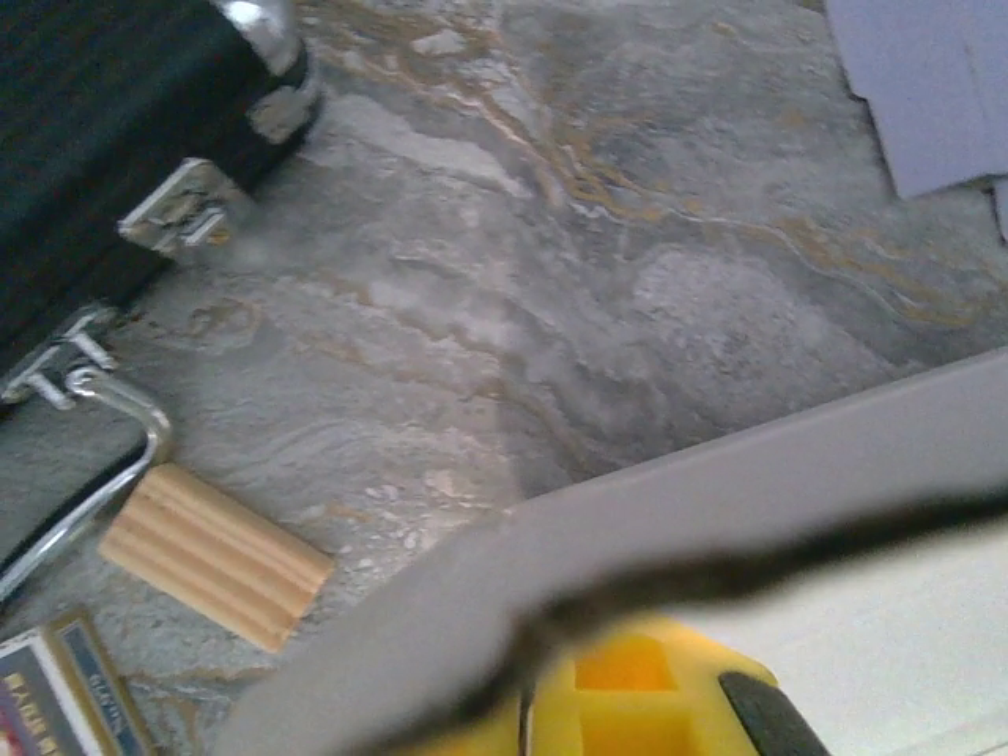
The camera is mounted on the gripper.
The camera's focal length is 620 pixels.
Hey, which is nearer the camera, the black case or the card? Reply in plain English. -> I'd say the black case.
What's the physical length of the ribbed wooden block? Reply in plain English. -> Best guess, 0.061 m.
check: width of the ribbed wooden block < 0.055 m? Reply YES or NO. -> YES.
